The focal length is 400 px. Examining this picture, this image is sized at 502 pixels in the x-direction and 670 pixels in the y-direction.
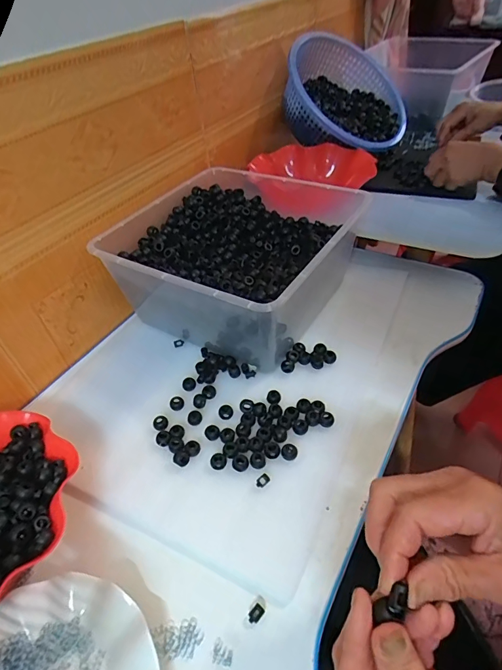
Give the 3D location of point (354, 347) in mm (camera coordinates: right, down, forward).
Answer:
(148, 17, 572)

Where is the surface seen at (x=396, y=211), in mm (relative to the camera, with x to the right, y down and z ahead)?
(284, -241, 780)

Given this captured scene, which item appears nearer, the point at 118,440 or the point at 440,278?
the point at 118,440

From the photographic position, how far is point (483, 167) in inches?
26.71

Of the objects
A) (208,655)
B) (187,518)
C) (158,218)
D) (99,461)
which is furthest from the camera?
(158,218)

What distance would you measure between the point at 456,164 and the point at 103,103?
58.0cm

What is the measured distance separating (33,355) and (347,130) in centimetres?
69.4

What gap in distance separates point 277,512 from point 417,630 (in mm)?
188

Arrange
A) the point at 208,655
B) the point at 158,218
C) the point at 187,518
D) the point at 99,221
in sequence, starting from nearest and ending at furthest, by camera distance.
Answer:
the point at 208,655 < the point at 187,518 < the point at 99,221 < the point at 158,218

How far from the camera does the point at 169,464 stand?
1.457ft

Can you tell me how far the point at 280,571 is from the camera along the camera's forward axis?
36.7cm

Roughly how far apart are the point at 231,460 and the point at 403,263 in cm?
47.5

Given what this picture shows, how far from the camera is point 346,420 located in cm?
46.8

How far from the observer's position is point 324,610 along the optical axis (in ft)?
1.132

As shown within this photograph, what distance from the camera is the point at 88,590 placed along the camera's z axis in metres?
0.355

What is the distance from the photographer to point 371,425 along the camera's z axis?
0.464m

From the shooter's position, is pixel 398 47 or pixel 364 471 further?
pixel 398 47

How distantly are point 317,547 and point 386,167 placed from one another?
768 millimetres

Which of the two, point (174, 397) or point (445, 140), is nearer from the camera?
point (174, 397)

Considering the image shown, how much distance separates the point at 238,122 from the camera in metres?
0.813

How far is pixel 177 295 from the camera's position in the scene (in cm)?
49.2

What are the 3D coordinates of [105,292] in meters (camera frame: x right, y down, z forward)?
(-0.221, -0.065, 0.606)

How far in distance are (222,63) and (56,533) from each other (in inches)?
28.15
